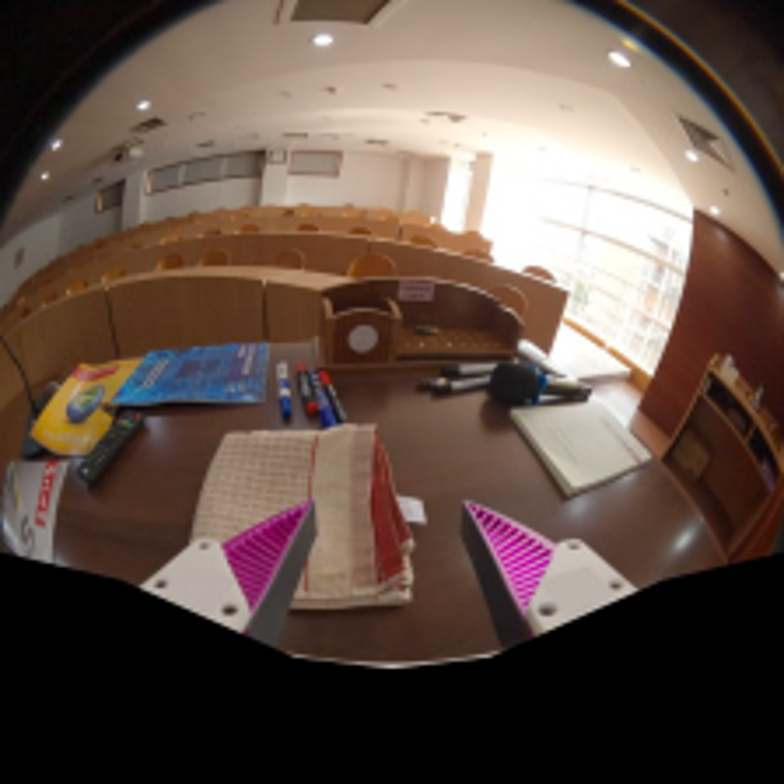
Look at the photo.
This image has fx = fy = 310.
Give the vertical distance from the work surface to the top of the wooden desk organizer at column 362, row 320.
12.8 cm
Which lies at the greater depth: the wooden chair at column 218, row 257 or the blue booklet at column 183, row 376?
the wooden chair
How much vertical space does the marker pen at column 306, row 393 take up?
1.7 cm
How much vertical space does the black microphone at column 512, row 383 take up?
5.9 cm
